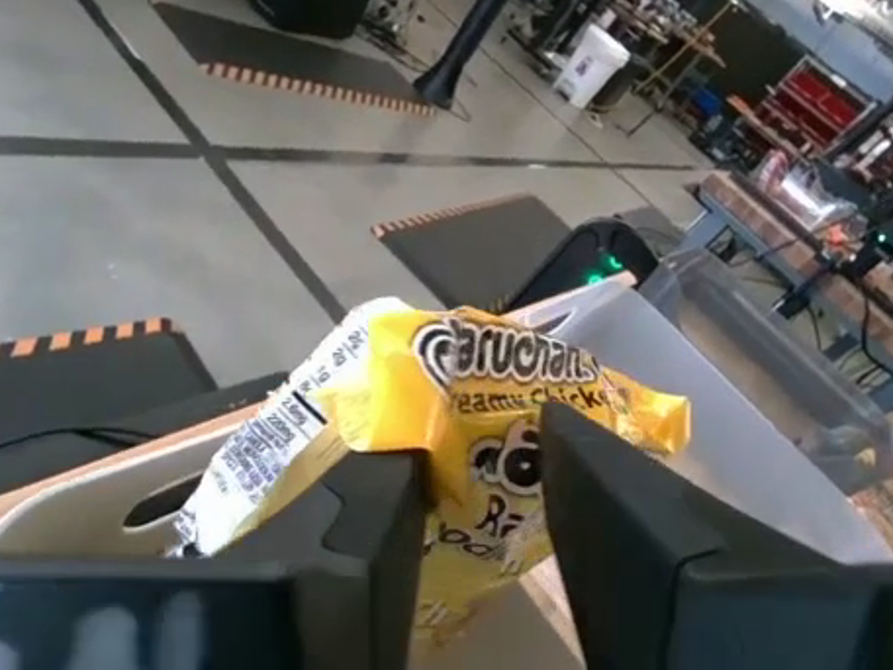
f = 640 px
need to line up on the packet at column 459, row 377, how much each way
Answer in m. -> 0.007 m left, 0.016 m up
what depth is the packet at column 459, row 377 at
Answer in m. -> about 0.093 m
